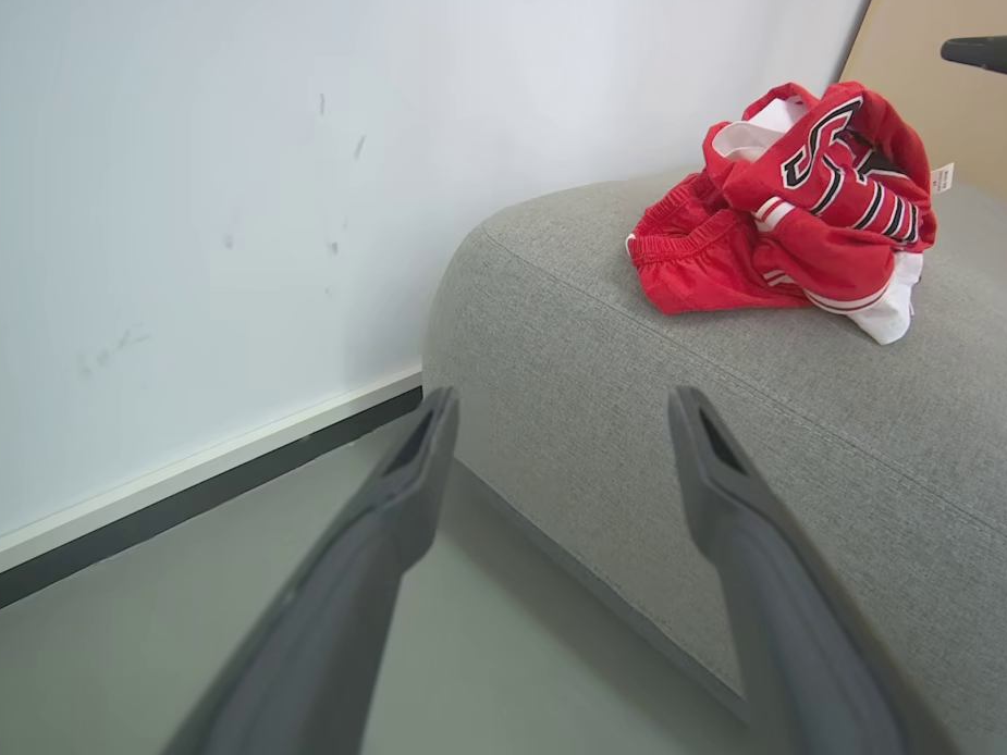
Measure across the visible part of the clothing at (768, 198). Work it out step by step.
Actual size: about 18.2 cm
Opposite edges: (676, 186), (935, 222)
Size in pixels = sqrt((935 - 676)^2 + (222 - 186)^2) = 261 px
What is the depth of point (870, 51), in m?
1.002
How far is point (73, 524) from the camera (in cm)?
41.9
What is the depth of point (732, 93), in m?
0.915
